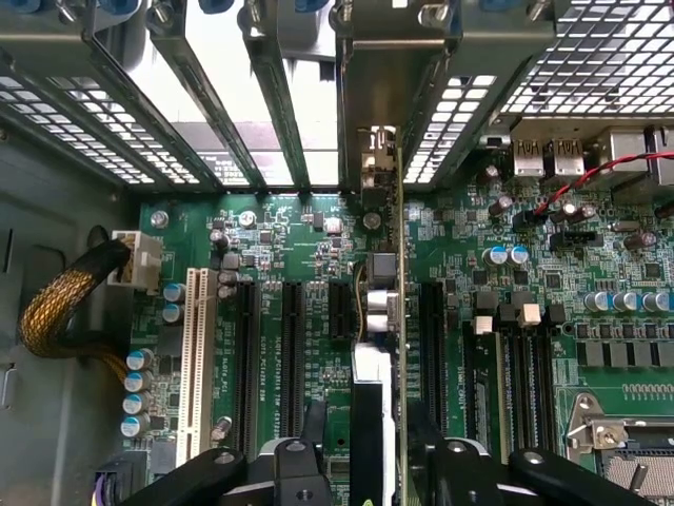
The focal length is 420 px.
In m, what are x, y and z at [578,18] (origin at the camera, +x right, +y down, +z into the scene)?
(0.066, -0.065, 0.112)

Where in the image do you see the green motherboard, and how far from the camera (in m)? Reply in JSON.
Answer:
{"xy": [548, 305], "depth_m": 0.171}

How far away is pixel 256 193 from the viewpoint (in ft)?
0.648

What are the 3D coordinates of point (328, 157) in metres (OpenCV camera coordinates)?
(-0.003, -0.040, 0.166)

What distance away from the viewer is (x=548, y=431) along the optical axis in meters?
0.176

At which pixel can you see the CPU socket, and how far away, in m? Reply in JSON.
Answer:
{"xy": [620, 443], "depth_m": 0.174}

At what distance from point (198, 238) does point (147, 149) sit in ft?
0.179

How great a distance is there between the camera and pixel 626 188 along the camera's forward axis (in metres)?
0.183

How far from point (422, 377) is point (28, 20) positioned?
0.572ft

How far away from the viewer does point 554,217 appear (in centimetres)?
19.0

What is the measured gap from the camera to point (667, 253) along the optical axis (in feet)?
0.623

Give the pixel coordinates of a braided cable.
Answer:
[53, 305]

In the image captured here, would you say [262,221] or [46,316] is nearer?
[46,316]

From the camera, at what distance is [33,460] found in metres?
0.140

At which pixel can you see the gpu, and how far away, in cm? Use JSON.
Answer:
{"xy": [379, 305], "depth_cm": 13.0}

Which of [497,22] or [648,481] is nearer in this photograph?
[497,22]

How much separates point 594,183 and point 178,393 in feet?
0.685

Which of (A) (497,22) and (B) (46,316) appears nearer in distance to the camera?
(A) (497,22)

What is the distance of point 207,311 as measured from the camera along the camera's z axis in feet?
0.579

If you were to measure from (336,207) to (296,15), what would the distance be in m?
0.110

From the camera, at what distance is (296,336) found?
185mm
